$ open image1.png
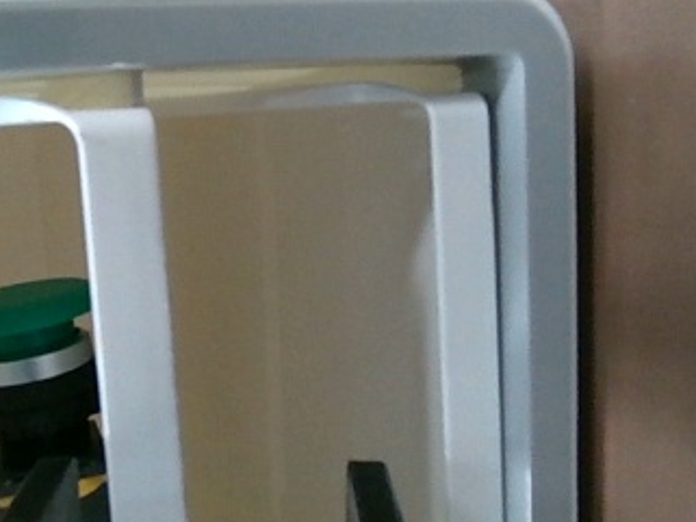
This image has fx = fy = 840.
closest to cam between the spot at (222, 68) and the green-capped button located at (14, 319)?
the spot at (222, 68)
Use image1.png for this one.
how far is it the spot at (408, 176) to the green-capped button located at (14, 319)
approx. 0.091 metres
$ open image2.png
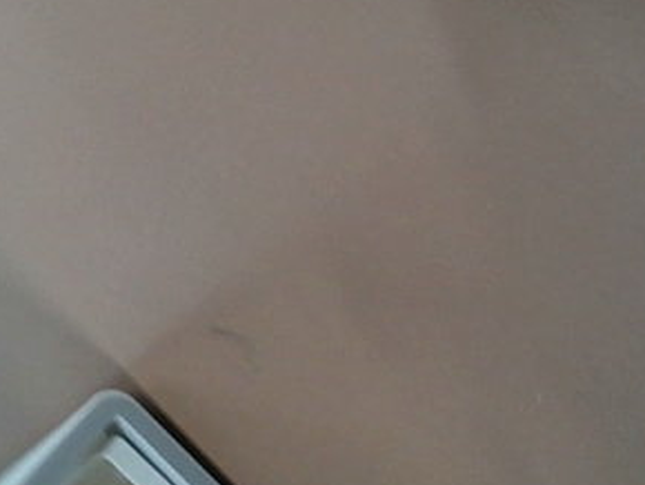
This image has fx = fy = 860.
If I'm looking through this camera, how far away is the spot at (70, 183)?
approx. 0.333 metres
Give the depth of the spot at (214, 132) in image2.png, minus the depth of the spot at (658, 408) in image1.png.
0.125 metres
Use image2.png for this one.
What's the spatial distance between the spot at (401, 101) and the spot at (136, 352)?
approx. 0.189 metres
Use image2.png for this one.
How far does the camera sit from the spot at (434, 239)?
approx. 0.267 metres
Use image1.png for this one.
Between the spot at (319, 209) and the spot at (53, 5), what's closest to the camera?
the spot at (53, 5)
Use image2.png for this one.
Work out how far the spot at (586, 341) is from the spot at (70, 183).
approx. 0.198 metres
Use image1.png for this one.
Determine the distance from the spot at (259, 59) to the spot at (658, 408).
approx. 0.095 metres
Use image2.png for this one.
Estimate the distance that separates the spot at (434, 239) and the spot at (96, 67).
approx. 0.129 metres
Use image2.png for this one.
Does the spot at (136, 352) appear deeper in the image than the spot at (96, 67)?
yep
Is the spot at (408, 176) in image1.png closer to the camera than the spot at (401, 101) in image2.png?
yep
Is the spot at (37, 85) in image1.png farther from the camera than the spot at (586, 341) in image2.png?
nope
